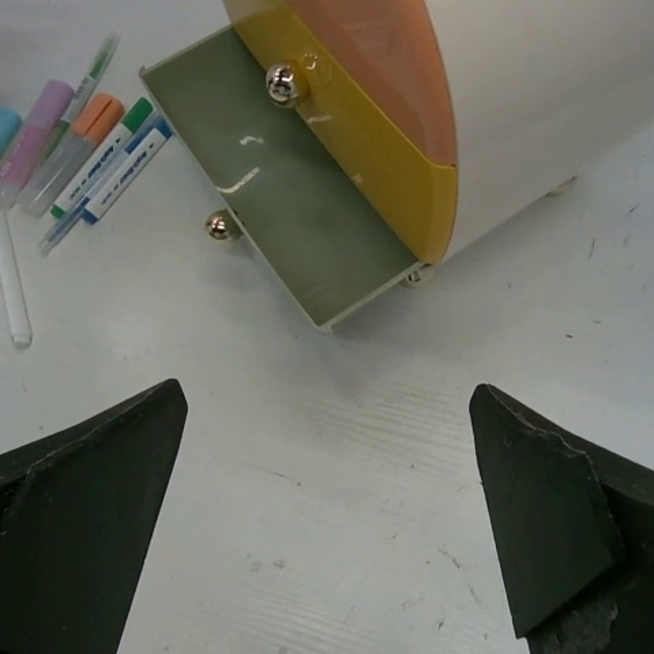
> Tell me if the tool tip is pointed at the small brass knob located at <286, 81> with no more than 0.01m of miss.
no
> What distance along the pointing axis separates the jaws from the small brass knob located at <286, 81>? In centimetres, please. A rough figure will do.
18cm
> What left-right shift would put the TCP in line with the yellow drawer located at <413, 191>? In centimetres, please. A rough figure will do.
right: 3cm
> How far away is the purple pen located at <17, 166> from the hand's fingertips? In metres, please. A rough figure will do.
0.41m
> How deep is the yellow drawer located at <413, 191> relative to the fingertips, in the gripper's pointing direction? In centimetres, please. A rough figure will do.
12cm
